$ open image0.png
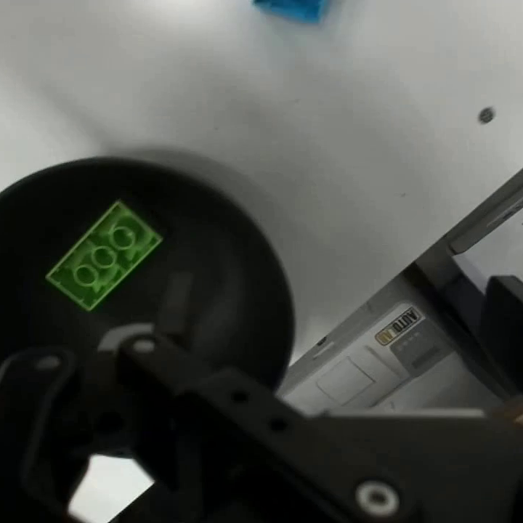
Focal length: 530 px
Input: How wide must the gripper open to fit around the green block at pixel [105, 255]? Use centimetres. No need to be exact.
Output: 3 cm
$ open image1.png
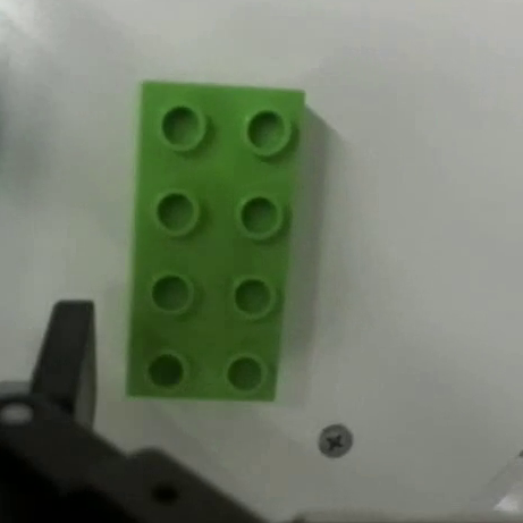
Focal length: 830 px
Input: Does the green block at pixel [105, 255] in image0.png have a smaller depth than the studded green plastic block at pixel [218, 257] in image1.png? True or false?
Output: false
